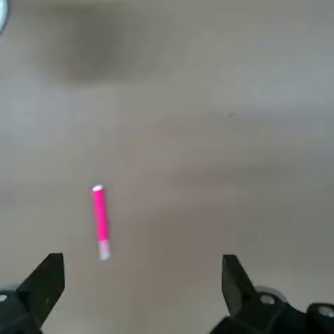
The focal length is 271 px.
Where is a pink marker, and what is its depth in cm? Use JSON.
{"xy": [100, 221], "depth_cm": 46.5}
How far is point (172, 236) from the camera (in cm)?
48.2
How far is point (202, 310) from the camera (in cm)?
51.8
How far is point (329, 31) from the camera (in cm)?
42.2
